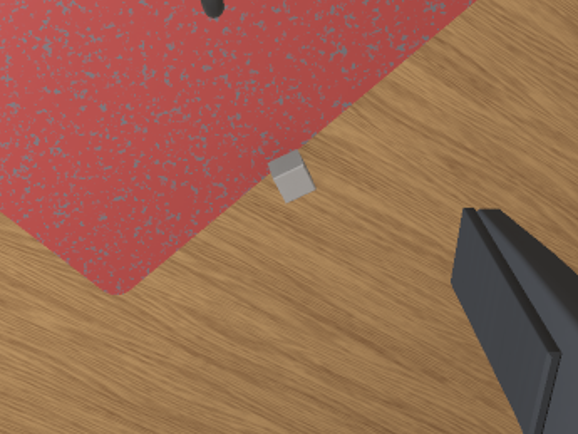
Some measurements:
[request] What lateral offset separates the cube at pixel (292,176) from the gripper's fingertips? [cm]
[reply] 8.2 centimetres right
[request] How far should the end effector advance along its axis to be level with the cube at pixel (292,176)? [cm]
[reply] approx. 35.7 centimetres
